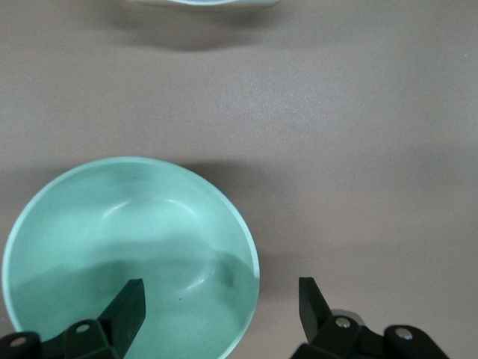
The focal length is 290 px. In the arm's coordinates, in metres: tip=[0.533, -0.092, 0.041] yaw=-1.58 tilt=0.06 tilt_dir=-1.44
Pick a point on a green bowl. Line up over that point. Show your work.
Green bowl: at (118, 220)
Where the gripper would land: (221, 267)
Error right in the picture ≈ -0.068 m
Error up in the picture ≈ 0.031 m
Picture right, in the arm's axes = (cos(yaw), sin(yaw)) = (cos(-1.58), sin(-1.58)) = (-0.009, -1.000)
Picture up, in the arm's axes = (-sin(yaw), cos(yaw)) = (1.000, -0.009)
Move = error right × picture right + error up × picture up = -0.068 × (-0.009, -1.000) + 0.031 × (1.000, -0.009) = (0.032, 0.068) m
Target = tip + move = (0.533, -0.092) + (0.032, 0.068) = (0.565, -0.024) m
Distance to move = √(0.032² + 0.068²) = 0.075 m
Lined up to begin with (within 0.02 m)? 0.075 ≥ 0.02, so no
